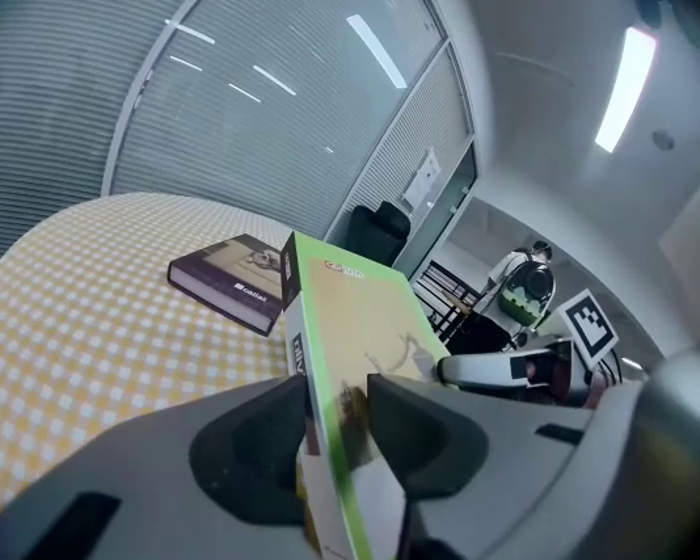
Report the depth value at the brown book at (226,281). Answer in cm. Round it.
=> About 23cm.
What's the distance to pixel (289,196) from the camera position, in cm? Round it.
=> It's roughly 88cm from the lens.
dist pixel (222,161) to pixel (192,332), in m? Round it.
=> roughly 0.72m
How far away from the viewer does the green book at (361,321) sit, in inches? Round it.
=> Its depth is about 5in.
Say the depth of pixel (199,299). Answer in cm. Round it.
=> About 21cm from the camera.
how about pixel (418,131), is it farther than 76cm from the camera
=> yep
